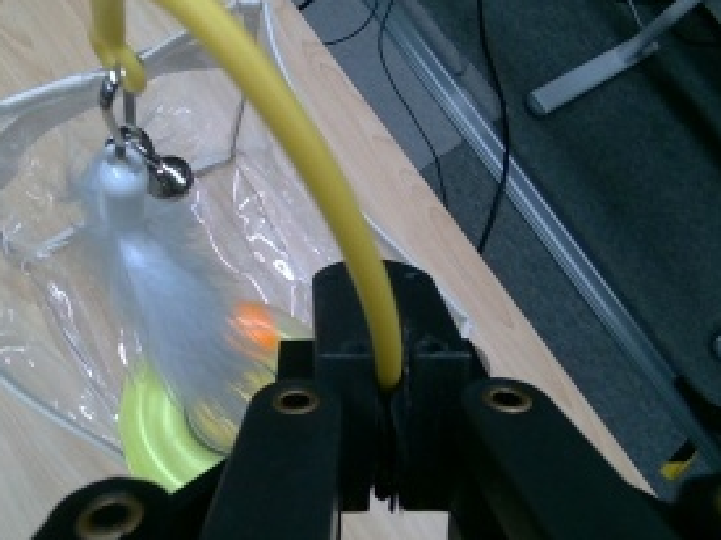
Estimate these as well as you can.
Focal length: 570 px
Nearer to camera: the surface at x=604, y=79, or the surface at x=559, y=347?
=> the surface at x=559, y=347
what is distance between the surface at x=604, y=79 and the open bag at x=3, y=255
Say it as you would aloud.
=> one hundred sixty-two centimetres
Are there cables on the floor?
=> Yes, dark cables
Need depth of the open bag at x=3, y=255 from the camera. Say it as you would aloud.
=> forty-three centimetres
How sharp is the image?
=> Slightly soft and grainy
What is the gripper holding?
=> It is holding a yellow, flexible cord or tube.
